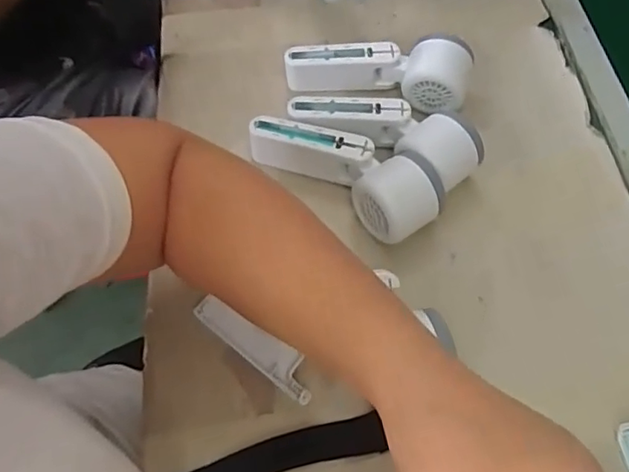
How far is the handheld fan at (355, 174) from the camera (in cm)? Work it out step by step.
Edge pixels: (255, 118), (424, 227)
Real size ≈ 16.5 cm
Apparent size = √((424 - 255)² + (227 - 118)²) = 201 px
Focal length ≈ 570 px
Depth = focal length × real size / apparent size = 570 × 16.5 / 201 = 46.8 cm
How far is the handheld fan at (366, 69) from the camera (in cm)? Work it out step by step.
Edge pixels: (287, 86), (471, 71)
Real size ≈ 16.9 cm
Apparent size = √((471 - 287)² + (86 - 71)²) = 185 px
Depth = focal length × real size / apparent size = 570 × 16.9 / 185 = 52.1 cm
